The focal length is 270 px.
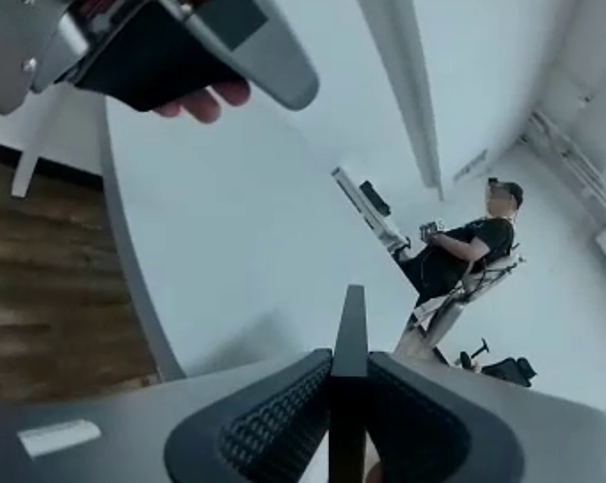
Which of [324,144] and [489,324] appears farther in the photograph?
[489,324]

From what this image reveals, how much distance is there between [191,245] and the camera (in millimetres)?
240

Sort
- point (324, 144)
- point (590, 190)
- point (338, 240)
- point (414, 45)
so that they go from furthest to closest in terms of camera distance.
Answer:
1. point (590, 190)
2. point (324, 144)
3. point (414, 45)
4. point (338, 240)

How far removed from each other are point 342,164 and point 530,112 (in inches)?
108.55

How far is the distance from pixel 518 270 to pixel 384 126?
287.1 centimetres

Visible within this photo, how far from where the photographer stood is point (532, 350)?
2.627 m

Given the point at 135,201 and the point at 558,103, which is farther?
the point at 558,103

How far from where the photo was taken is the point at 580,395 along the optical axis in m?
2.161

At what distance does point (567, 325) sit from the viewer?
2.413 metres

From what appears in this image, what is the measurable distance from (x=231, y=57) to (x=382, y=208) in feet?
5.850

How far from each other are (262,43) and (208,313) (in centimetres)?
18.4

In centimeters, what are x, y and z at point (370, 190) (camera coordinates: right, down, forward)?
(46.0, -35.1, 178.6)

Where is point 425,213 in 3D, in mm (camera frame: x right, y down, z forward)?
(1764, -395, 3592)

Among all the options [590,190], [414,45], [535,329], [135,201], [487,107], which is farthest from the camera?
[535,329]

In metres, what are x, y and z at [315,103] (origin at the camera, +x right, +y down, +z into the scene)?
(0.043, -0.661, 1.203)

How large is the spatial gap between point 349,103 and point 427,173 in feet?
5.704

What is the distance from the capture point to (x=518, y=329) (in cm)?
276.4

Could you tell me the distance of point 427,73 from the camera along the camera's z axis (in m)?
1.130

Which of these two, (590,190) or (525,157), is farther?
(525,157)

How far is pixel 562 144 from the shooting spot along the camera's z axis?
7.084 ft

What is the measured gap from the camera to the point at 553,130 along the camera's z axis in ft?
7.084

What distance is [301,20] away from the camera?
819mm

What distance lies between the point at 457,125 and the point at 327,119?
1.227 m
